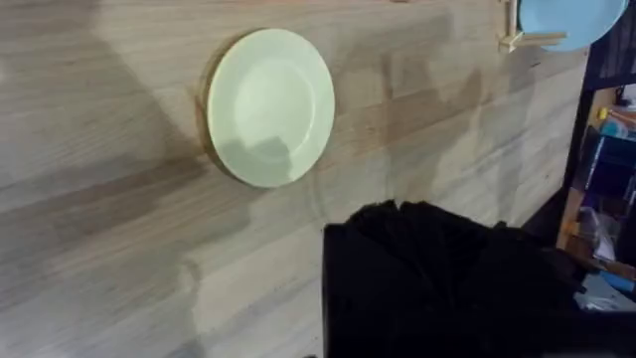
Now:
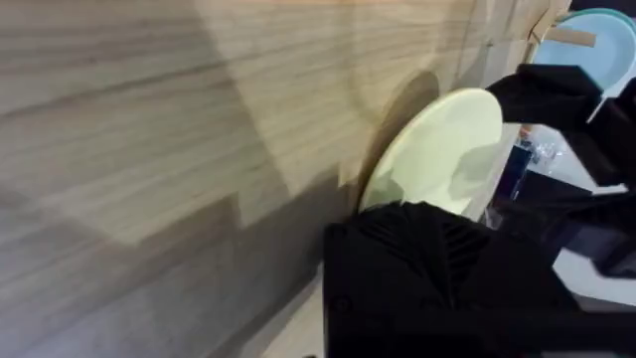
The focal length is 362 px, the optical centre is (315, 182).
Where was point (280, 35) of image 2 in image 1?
out of view
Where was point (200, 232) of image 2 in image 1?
[32, 96]
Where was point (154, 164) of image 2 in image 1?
out of view
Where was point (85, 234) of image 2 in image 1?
out of view
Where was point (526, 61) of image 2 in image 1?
[509, 23]
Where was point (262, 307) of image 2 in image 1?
[122, 175]
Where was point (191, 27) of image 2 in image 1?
out of view
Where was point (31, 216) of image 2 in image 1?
out of view
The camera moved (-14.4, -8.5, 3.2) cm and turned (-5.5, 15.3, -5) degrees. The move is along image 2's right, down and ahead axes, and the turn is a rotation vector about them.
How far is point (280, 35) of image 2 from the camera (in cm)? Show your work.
Same point in image 1: out of view, so can't triangulate
Depth ≈ 9.6 cm
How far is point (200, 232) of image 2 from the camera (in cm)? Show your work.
Same point in image 1: (32, 96)
Lens distortion: small
With the camera's turn undone = (32, 96) rotated by (5.5, -15.3, 5) degrees = (-173, -16)
Disparity in x = -173 − 200 = -373 px
Pixels from centre = -173 − 315 = -488 px
Depth = (focal length × move right − pixels from centre × move ahead) / disparity = (362 × (-14.4) − (-488) × 3.2) / (-373) = (-5212.8 − (-1561.6)) / (-373) = -3651.2 / (-373) = 9.8 cm
